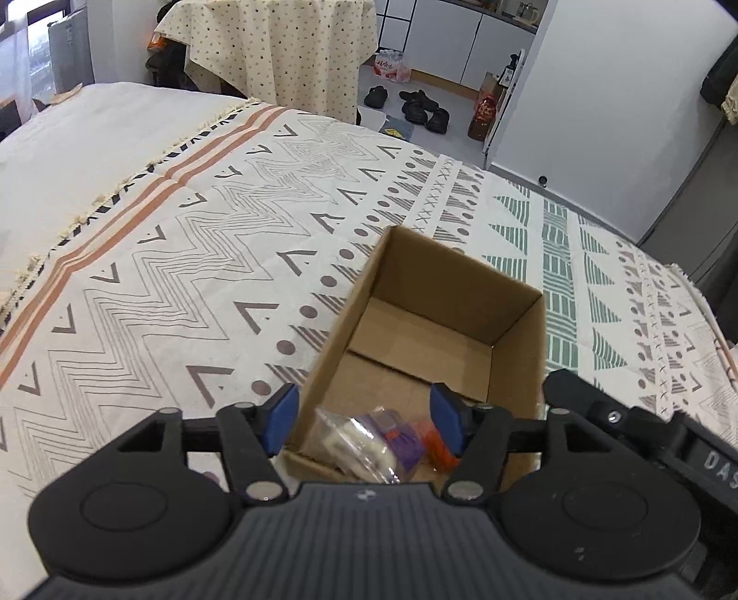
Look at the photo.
Question: Compared with the cloth at pixel x=185, y=277, is the floor at pixel x=460, y=118 closer to the camera? Format: JSON
Answer: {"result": false}

Question: What distance separates pixel x=376, y=36 from the camera? Measure in centimeters. Format: JSON
Answer: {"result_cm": 74.1}

Question: What depth would a depth sensor at the camera report for pixel x=374, y=81? Measure in centimeters. Format: JSON
Answer: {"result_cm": 198.1}

Question: Looking at this photo, is pixel x=449, y=152 farther from the camera than the white wall panel at pixel x=614, y=102? Format: JSON
Answer: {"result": true}

Question: Please estimate how far the open cardboard box at pixel x=443, y=277 lies from the white wall panel at pixel x=614, y=102. Measure in centimeters. Format: JSON
Answer: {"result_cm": 142.5}

